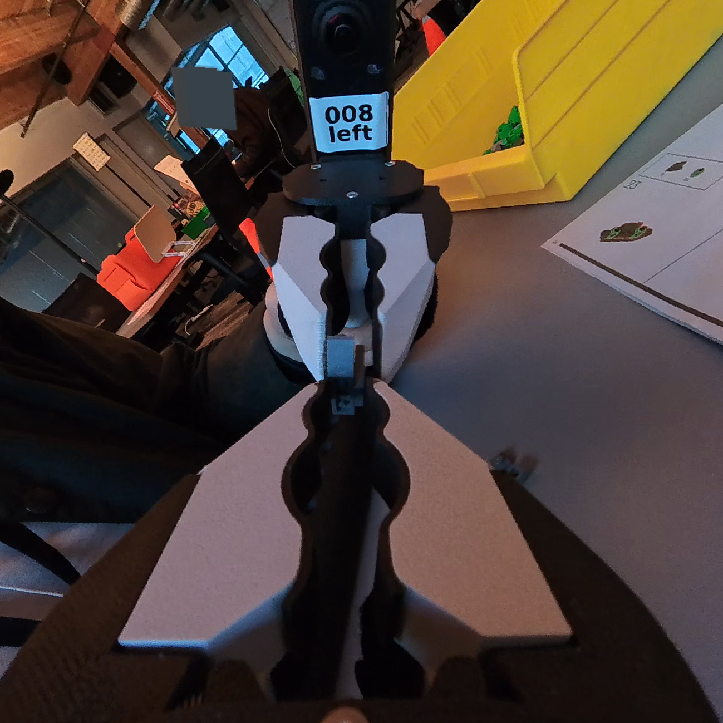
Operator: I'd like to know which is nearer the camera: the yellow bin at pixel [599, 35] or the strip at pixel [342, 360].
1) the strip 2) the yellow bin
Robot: 1
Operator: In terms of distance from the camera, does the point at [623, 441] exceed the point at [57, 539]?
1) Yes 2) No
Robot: 2
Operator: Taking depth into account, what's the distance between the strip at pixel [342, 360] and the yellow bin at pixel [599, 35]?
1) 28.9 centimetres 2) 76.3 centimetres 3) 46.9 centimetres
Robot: 1
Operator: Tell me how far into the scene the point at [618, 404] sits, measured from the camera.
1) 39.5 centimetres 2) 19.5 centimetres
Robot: 2
